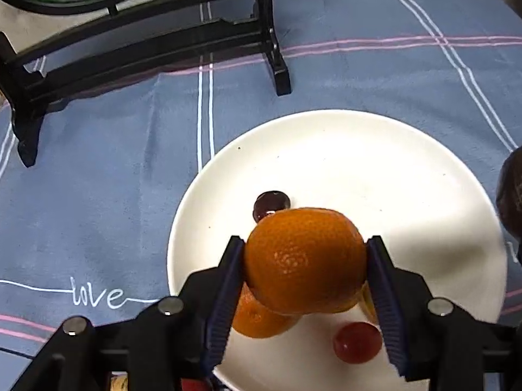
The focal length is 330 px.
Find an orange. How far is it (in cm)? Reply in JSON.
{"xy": [305, 258], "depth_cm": 10.0}
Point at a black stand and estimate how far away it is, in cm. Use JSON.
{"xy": [31, 93], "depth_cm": 32.3}
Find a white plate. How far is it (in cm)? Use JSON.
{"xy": [392, 179], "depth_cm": 28.5}
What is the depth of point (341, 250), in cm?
10.3
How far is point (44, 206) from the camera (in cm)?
27.5
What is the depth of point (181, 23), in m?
0.453
